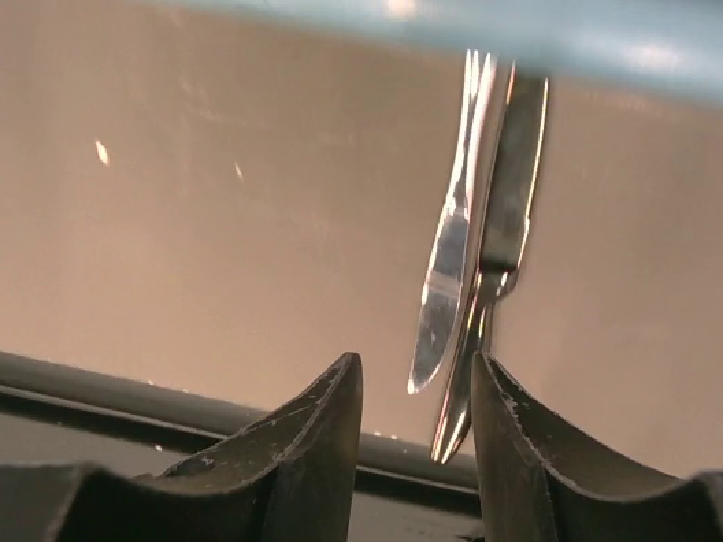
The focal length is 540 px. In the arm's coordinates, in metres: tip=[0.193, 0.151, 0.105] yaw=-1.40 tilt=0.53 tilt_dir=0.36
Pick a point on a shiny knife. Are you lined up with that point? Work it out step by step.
Shiny knife: at (444, 271)
Going straight down, the gripper lands at: (443, 262)
Offset right in the image ≈ 0.000 m
Offset up in the image ≈ -0.004 m
Image right, in the arm's axes = (cos(yaw), sin(yaw)) = (cos(-1.40), sin(-1.40)) = (0.170, -0.985)
Image up, in the arm's axes = (-sin(yaw), cos(yaw)) = (0.985, 0.170)
Move = offset right · image right + offset up · image up = 0.000 · (0.170, -0.985) + (-0.004) · (0.985, 0.170) = (-0.004, -0.001) m
New position = tip + move = (0.193, 0.151) + (-0.004, -0.001) = (0.189, 0.150) m
Distance to move = √((-0.004)² + (-0.001)²) = 0.004 m
Lined up (within 0.02 m)? 0.004 < 0.02, so yes
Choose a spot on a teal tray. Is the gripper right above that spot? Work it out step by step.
Teal tray: at (403, 4)
Going straight down, the gripper lands at: (443, 262)
Offset right in the image ≈ -0.017 m
Offset up in the image ≈ 0.101 m
Image right, in the arm's axes = (cos(yaw), sin(yaw)) = (cos(-1.40), sin(-1.40)) = (0.170, -0.985)
Image up, in the arm's axes = (-sin(yaw), cos(yaw)) = (0.985, 0.170)
Move = offset right · image right + offset up · image up = -0.017 · (0.170, -0.985) + 0.101 · (0.985, 0.170) = (0.097, 0.034) m
New position = tip + move = (0.193, 0.151) + (0.097, 0.034) = (0.290, 0.185) m
Distance to move = √(0.097² + 0.034²) = 0.103 m
Lined up (within 0.02 m)? 0.103 ≥ 0.02, so no
